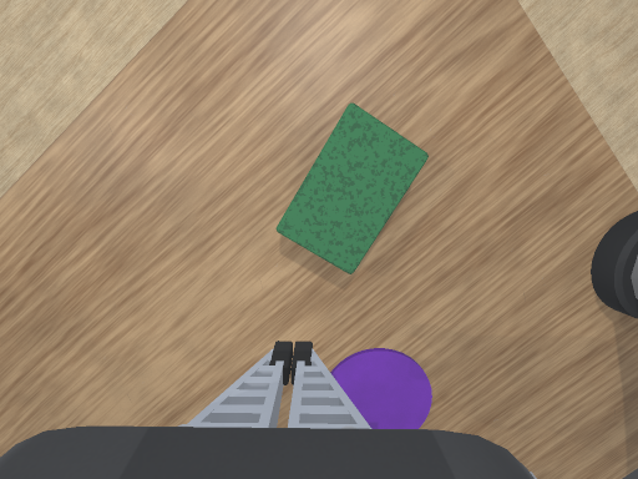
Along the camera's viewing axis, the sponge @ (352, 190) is 17 cm out.
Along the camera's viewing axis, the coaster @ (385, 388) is 23 cm out.
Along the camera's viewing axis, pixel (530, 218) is 21 cm out.
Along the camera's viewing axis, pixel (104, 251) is 20 cm out.
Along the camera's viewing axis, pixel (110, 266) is 21 cm out.
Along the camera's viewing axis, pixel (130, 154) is 19 cm out.
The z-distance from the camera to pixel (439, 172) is 20 cm.
